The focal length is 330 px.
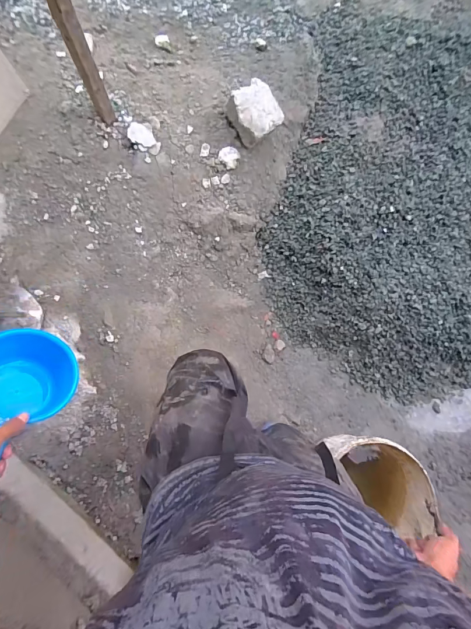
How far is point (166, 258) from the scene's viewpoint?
4.428ft

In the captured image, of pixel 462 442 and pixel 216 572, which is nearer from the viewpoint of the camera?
pixel 216 572

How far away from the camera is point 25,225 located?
1.219m

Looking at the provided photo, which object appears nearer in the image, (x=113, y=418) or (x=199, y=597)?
(x=199, y=597)

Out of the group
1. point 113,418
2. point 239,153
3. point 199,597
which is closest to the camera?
point 199,597

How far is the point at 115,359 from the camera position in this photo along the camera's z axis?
1.244m

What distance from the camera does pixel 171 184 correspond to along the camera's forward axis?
1.295 metres

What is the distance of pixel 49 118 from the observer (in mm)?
1219

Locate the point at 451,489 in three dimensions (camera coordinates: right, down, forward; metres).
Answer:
(0.883, 0.714, 1.347)

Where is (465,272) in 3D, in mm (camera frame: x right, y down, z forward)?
(996, -181, 1427)

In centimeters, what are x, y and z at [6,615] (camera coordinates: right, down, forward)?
(-46.1, 60.6, 66.3)

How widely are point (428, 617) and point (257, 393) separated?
1.209m

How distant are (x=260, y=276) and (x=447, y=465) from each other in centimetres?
113.5

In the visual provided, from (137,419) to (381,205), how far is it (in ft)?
4.345

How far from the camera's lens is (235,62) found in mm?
1418

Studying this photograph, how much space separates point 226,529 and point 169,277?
1.150 meters

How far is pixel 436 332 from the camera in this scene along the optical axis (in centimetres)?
139.4

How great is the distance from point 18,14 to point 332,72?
130.8 cm

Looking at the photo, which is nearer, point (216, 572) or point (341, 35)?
point (216, 572)

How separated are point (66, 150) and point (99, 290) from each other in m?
0.533

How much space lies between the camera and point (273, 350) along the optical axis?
1463 mm

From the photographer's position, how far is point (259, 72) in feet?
4.648

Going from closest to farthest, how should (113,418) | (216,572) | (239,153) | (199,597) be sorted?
(199,597), (216,572), (113,418), (239,153)
